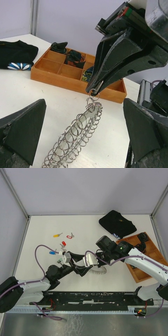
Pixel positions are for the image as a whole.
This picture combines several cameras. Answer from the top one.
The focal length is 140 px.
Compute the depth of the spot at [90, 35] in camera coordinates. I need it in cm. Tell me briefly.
It's 73.7 cm away.

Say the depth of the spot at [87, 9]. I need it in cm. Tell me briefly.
The depth is 68.4 cm.

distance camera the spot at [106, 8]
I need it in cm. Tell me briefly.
I'd say 64.6 cm.

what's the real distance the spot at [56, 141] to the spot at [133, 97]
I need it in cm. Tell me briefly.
roughly 37.8 cm

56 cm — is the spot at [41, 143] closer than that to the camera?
Yes.

